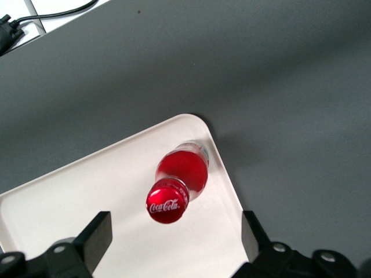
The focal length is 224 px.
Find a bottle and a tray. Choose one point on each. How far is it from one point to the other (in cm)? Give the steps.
Bottle: pixel (176, 191), depth ≈ 16.6 cm
Tray: pixel (75, 202), depth ≈ 34.2 cm
Difference in the image plane ≈ 17.6 cm
Depth difference = 34.2 − 16.6 = 17.6 cm
Total distance = √(difference in the image plane² + depth difference²) = √(17.6² + 17.6²) = 24.9 cm
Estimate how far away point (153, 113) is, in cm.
32.3
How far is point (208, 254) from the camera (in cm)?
33.1
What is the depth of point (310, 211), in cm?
31.6
